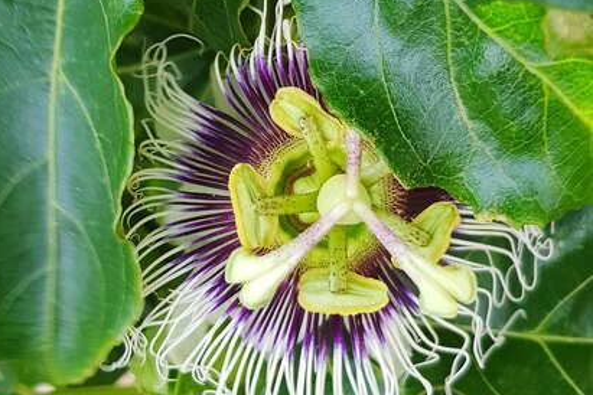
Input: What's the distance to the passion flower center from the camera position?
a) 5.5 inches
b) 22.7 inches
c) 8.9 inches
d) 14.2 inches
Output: c
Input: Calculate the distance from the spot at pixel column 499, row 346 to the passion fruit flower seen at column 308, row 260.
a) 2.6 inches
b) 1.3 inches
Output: b
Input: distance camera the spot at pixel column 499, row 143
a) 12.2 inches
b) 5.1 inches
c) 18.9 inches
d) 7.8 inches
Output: d
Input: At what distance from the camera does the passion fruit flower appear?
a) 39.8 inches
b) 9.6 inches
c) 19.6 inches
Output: b
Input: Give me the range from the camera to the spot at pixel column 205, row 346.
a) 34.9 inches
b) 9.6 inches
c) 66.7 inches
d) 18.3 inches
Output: b
